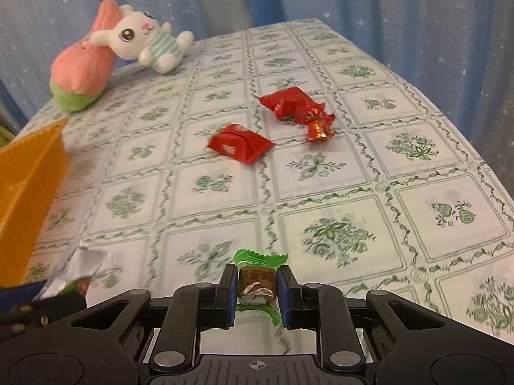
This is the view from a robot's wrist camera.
Suppose a half-photo thumbnail must exclude the white bunny plush at pixel column 138, row 36. Which half, right or left, should it show?
A) right
B) left
A
Were the red candy at pixel column 238, row 143 and the white bunny plush at pixel column 138, row 36 swapped, would the camera then see the red candy at pixel column 238, row 143 to the left or right of the white bunny plush at pixel column 138, row 36?
A) right
B) left
B
In top-left-origin pixel coordinates, would checking whether the y of the red candy at pixel column 238, row 143 is below the y of the white bunny plush at pixel column 138, row 36 numerically return true?
A) yes
B) no
B
